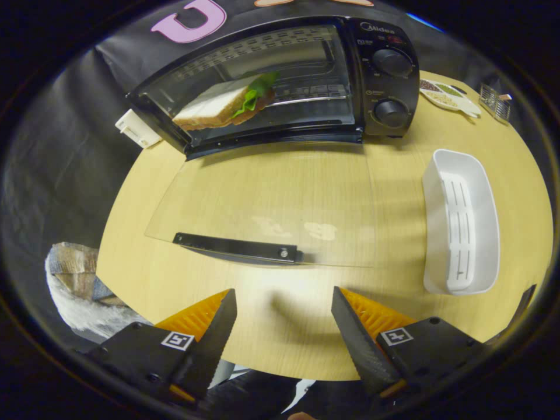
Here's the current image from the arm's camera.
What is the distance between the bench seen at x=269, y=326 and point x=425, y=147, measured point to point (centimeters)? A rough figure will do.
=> roughly 33 cm
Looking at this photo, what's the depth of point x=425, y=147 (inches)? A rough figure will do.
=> roughly 8 in
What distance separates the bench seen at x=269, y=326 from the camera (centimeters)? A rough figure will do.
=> roughly 18 cm
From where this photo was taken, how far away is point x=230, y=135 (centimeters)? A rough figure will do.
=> roughly 27 cm
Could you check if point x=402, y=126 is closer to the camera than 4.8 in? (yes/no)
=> no
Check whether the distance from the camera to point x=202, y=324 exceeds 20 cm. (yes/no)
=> no
